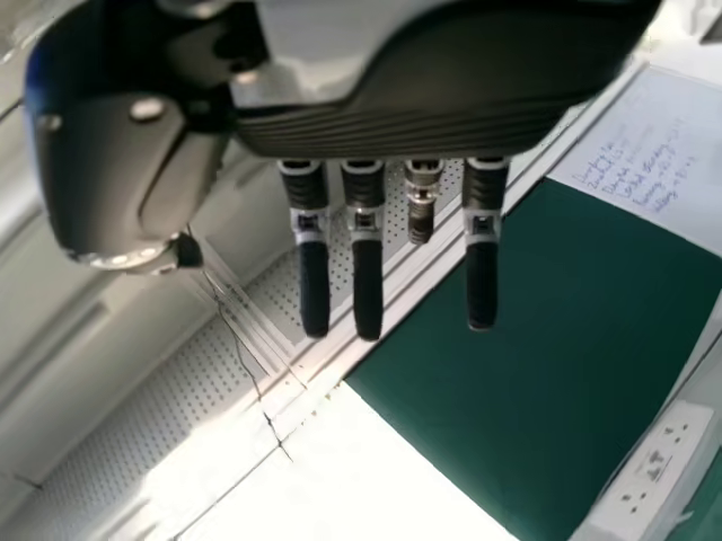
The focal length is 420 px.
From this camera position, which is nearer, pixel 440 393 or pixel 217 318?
pixel 440 393

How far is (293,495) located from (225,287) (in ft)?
1.701

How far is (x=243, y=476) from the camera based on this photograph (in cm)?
72.0

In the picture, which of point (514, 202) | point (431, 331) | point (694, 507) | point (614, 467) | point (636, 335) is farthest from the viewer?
point (514, 202)

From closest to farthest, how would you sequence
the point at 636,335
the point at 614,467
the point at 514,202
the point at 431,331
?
the point at 614,467, the point at 636,335, the point at 431,331, the point at 514,202

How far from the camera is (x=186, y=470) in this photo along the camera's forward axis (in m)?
0.752

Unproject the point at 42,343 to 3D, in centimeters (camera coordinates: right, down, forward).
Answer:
(-71.5, 14.9, 70.8)

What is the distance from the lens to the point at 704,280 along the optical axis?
2.227 feet

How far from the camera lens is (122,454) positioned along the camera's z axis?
31.75 inches

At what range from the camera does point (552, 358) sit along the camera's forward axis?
0.693 m

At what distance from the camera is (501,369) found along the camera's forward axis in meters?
0.713

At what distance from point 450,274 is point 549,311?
214 mm

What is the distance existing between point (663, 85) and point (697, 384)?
3.226 feet

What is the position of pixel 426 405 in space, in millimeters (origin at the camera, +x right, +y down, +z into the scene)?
(72, 232, 713)

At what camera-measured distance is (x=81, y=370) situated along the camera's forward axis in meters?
0.801

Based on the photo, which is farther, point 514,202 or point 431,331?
point 514,202

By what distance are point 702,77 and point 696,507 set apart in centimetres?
126.2

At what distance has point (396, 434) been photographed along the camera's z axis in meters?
0.698

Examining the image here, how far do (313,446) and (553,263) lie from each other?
0.577m

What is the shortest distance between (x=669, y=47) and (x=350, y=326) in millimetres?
1313

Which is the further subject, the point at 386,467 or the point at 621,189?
the point at 621,189

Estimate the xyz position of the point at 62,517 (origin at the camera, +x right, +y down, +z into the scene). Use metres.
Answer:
(-0.768, 0.587, 0.724)

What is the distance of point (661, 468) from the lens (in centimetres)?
46.9
